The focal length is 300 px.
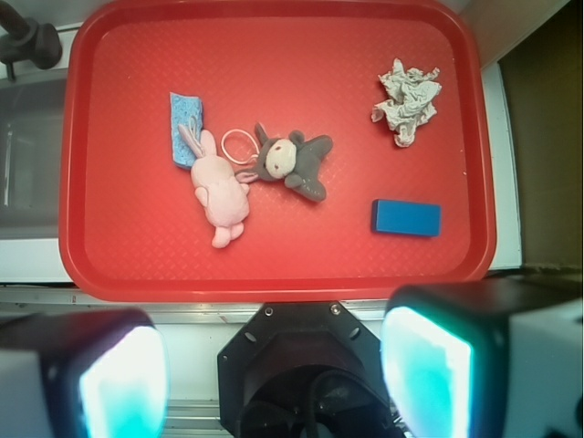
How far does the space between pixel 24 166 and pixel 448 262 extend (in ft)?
1.444

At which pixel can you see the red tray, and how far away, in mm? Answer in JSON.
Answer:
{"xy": [83, 229], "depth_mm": 283}

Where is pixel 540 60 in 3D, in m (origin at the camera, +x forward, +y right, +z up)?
(0.260, 0.257, 0.159)

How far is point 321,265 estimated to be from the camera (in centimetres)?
28.7

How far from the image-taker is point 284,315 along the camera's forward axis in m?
0.272

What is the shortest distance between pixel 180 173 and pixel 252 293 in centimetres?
13.3

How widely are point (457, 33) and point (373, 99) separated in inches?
4.65

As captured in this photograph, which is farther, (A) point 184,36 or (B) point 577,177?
(A) point 184,36

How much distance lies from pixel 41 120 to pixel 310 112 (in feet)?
0.914

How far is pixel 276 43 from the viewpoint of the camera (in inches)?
11.80

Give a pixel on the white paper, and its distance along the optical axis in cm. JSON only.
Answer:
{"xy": [405, 99], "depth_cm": 26.9}

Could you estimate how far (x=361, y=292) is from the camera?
274 millimetres

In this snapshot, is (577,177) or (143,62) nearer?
(577,177)

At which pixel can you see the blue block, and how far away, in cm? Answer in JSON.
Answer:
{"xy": [405, 217], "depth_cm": 27.9}

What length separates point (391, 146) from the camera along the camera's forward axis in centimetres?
29.5

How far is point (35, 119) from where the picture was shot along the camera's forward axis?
0.962ft

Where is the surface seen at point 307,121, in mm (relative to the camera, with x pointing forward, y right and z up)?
(295, 29, 100)

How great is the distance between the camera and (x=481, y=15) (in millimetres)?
274

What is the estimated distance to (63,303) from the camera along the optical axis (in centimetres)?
28.3
